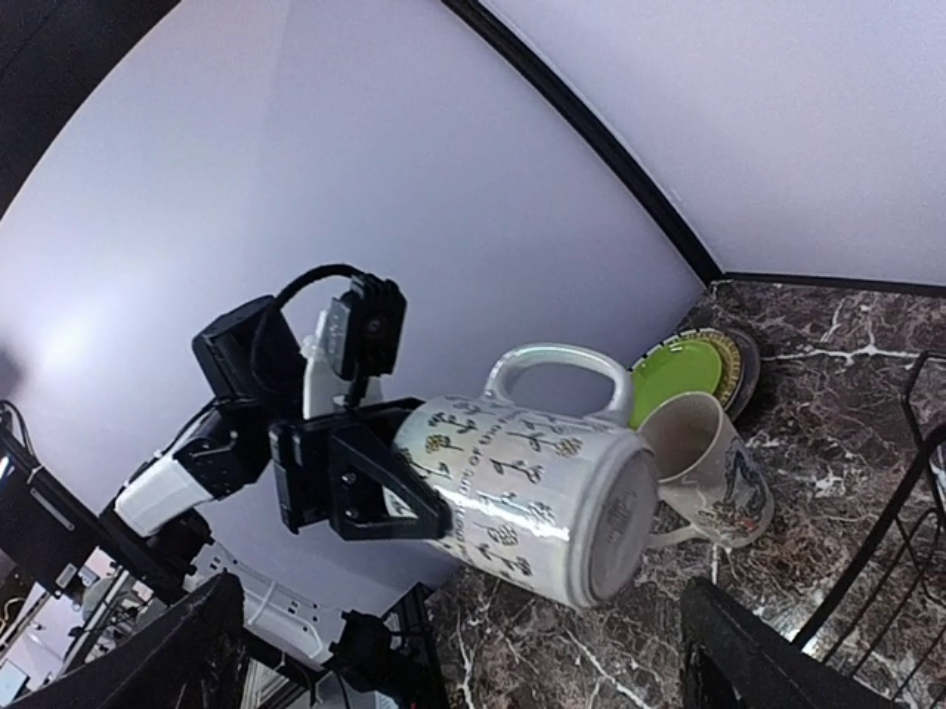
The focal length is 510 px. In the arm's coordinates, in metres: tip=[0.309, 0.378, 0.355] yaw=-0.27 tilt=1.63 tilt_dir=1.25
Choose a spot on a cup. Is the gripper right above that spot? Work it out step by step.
Cup: at (711, 479)
Where the gripper would land: below the picture
Offset right in the picture ≈ 0.045 m
Offset up in the picture ≈ 0.226 m
Picture right, in the arm's axes = (cos(yaw), sin(yaw)) = (cos(-0.27), sin(-0.27)) = (0.964, -0.267)
Picture up, in the arm's axes = (-sin(yaw), cos(yaw)) = (0.267, 0.964)
Move = offset right × picture right + offset up × picture up = 0.045 × (0.964, -0.267) + 0.226 × (0.267, 0.964) = (0.104, 0.206) m
Goal = tip + move = (0.309, 0.378) + (0.104, 0.206) = (0.413, 0.584) m
Distance to move = √(0.104² + 0.206²) = 0.231 m
Lined up (within 0.02 m)? 0.231 ≥ 0.02, so no
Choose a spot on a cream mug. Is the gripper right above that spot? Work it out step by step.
Cream mug: at (550, 494)
Where the gripper would land: below the picture
Offset right in the picture ≈ -0.003 m
Offset up in the picture ≈ 0.096 m
Picture right, in the arm's axes = (cos(yaw), sin(yaw)) = (cos(-0.27), sin(-0.27)) = (0.964, -0.267)
Picture up, in the arm's axes = (-sin(yaw), cos(yaw)) = (0.267, 0.964)
Move = offset right × picture right + offset up × picture up = -0.003 × (0.964, -0.267) + 0.096 × (0.267, 0.964) = (0.023, 0.093) m
Goal = tip + move = (0.309, 0.378) + (0.023, 0.093) = (0.332, 0.471) m
Distance to move = √(0.023² + 0.093²) = 0.096 m
Lined up (within 0.02 m)? 0.096 ≥ 0.02, so no
